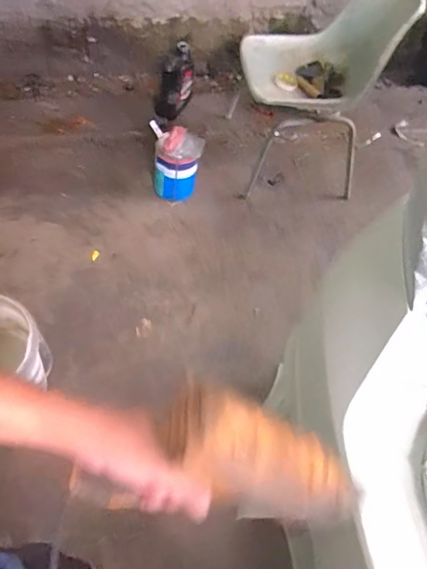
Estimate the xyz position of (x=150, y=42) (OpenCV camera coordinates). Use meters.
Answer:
(-0.288, -1.103, 2.079)

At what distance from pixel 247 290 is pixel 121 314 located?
43.0cm

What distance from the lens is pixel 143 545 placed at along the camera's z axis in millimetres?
1195

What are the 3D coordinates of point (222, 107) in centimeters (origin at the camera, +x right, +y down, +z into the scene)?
(3.7, -77.5, 203.6)

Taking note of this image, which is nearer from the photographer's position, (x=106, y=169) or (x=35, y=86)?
(x=106, y=169)

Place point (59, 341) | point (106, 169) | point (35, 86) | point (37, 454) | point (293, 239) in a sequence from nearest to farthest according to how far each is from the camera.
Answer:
point (37, 454), point (59, 341), point (293, 239), point (106, 169), point (35, 86)

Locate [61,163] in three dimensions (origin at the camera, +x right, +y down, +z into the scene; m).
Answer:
(-0.643, -0.513, 1.939)

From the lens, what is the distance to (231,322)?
156.9 centimetres

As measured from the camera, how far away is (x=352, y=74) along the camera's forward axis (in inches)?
64.70

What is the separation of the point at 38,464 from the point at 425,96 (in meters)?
2.136

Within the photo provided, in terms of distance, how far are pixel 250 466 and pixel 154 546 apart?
0.973 meters

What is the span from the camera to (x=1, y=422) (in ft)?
1.259

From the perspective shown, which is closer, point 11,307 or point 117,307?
point 11,307

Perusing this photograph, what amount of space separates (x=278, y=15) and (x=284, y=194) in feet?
2.840

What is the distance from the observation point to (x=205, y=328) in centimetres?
154.8

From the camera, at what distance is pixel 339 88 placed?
167.7cm

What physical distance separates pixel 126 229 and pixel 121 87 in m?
0.972

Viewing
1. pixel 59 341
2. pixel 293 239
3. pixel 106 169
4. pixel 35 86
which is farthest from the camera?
pixel 35 86

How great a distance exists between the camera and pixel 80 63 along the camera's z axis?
214.4 cm

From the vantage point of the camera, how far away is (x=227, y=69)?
7.587 feet

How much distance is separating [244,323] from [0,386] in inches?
47.83

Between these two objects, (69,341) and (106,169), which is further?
(106,169)

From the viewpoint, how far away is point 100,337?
1.494 meters
